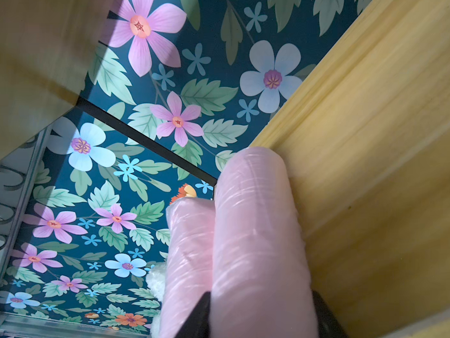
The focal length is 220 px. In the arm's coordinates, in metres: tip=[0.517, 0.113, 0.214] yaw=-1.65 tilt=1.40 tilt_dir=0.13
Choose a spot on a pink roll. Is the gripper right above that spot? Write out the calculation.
Pink roll: pixel (254, 242)
Where the gripper would land: (266, 304)
Error right in the picture ≈ 0.015 m (measured in the arm's xy plane; from this camera angle, the point appears left of the landing spot)
Error up in the picture ≈ 0.014 m
Picture right, in the arm's axes = (cos(yaw), sin(yaw)) = (cos(-1.65), sin(-1.65)) = (-0.079, -0.997)
Picture up, in the arm's axes = (-sin(yaw), cos(yaw)) = (0.997, -0.079)
Move = error right × picture right + error up × picture up = 0.015 × (-0.079, -0.997) + 0.014 × (0.997, -0.079) = (0.013, -0.016) m
Target = tip + move = (0.517, 0.113) + (0.013, -0.016) = (0.530, 0.097) m
Distance to move = √(0.013² + (-0.016)²) = 0.021 m
Lined up (within 0.02 m)? 0.021 ≥ 0.02, so no
